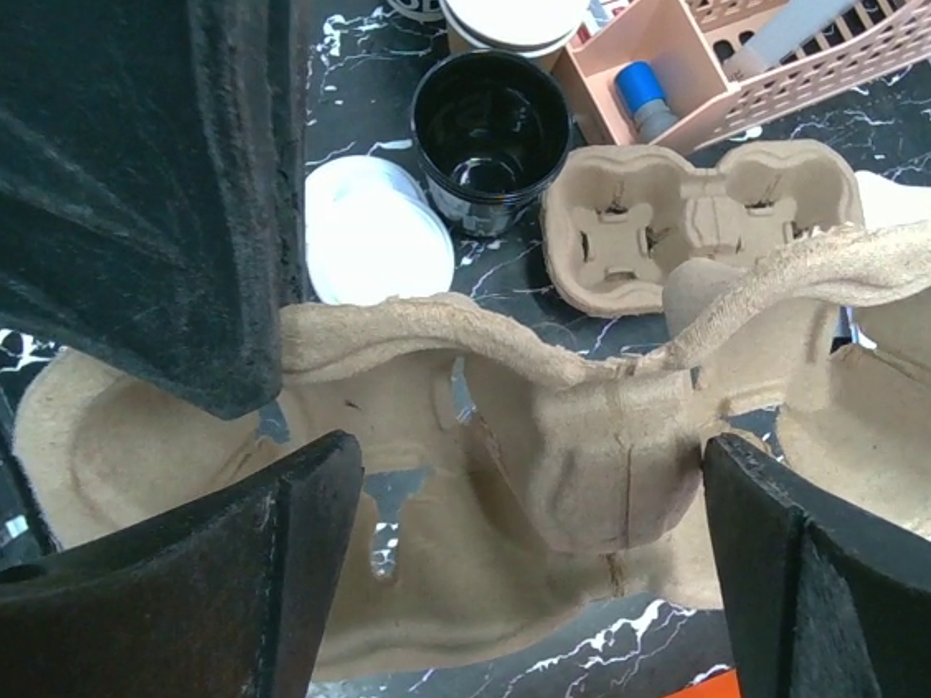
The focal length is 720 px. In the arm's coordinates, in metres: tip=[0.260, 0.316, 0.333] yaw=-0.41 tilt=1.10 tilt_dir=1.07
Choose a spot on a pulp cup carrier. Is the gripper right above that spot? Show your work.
Pulp cup carrier: pixel (608, 452)
Going straight down, the gripper lands at: (526, 445)
Gap right in the picture ≈ 0.013 m
Gap up in the picture ≈ -0.003 m
Picture right, in the arm's axes = (cos(yaw), sin(yaw)) = (cos(-0.41), sin(-0.41)) = (0.917, -0.399)
Picture up, in the arm's axes = (-sin(yaw), cos(yaw)) = (0.399, 0.917)
Move = gap right × picture right + gap up × picture up = 0.013 × (0.917, -0.399) + (-0.003) × (0.399, 0.917) = (0.011, -0.008) m
Target = tip + move = (0.260, 0.316) + (0.011, -0.008) = (0.271, 0.308) m
Distance to move = √(0.011² + (-0.008)²) = 0.014 m
Lined up (within 0.02 m)? 0.014 < 0.02, so yes
